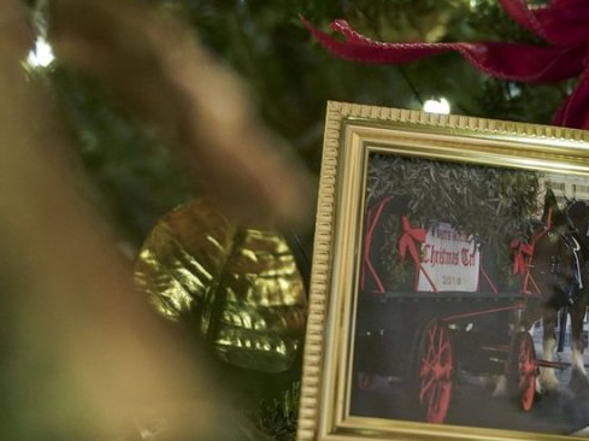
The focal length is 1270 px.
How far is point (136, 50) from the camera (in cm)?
39.8
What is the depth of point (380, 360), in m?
0.31
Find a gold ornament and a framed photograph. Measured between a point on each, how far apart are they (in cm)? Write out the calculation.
Gold ornament: at (227, 284), depth: about 34.9 cm
Framed photograph: at (552, 321), depth: about 31.5 cm
Difference in the image plane: about 8.5 cm
Depth difference = 34.9 - 31.5 = 3.4 cm
Straight-line distance = sqrt(difference in the image plane^2 + depth difference^2) = sqrt(8.5^2 + 3.4^2) = 9.2 cm
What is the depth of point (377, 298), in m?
0.31
